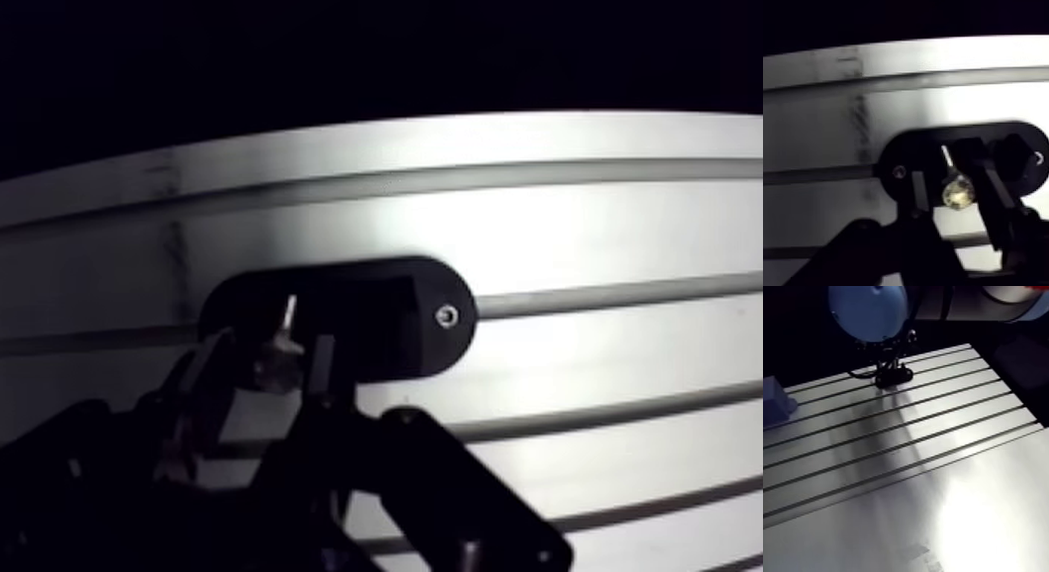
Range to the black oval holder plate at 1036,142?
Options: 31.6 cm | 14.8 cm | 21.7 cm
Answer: 21.7 cm
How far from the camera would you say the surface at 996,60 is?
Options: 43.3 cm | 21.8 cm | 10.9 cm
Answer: 21.8 cm
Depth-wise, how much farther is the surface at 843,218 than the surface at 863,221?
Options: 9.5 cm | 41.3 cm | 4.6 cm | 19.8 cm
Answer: 9.5 cm
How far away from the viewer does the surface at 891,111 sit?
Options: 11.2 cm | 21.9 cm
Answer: 21.9 cm
